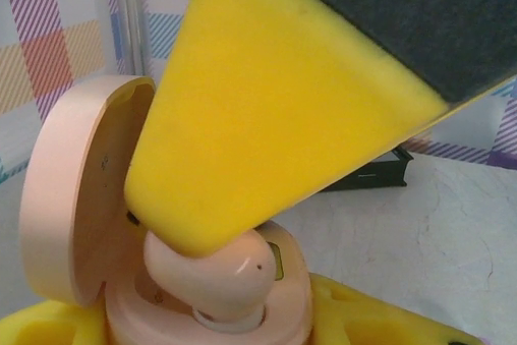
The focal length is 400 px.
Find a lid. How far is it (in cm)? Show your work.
Location: (98, 231)
Edges: (76, 303), (92, 79)
Size in pixels = sqrt((92 - 76)**2 + (303 - 79)**2) = 225 px
Real size ~ 3.5 cm
Depth = focal length * real size / size in pixels = 400 * 3.5 / 225 = 6.2 cm
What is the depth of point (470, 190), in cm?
50.8
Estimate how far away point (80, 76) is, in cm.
70.5
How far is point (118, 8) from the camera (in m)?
0.760
